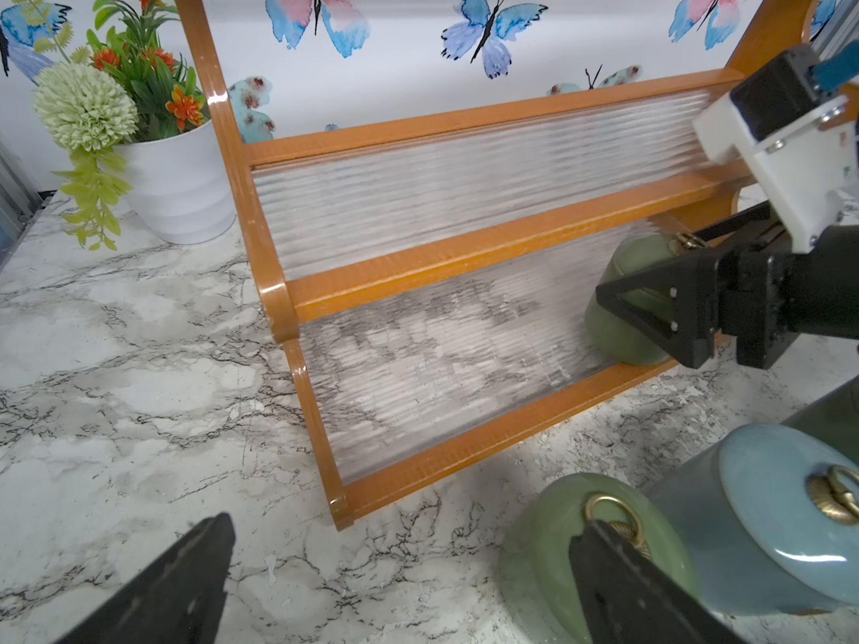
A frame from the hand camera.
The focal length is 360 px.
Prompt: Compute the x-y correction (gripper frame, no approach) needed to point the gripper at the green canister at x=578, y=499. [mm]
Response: 88 millimeters right; 63 millimeters down

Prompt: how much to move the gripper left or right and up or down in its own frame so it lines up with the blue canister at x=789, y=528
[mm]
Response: 179 millimeters right; 64 millimeters down

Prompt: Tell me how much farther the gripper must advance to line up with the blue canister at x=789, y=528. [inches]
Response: 1.8 inches

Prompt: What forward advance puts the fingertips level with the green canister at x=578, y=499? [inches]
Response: 2.4 inches

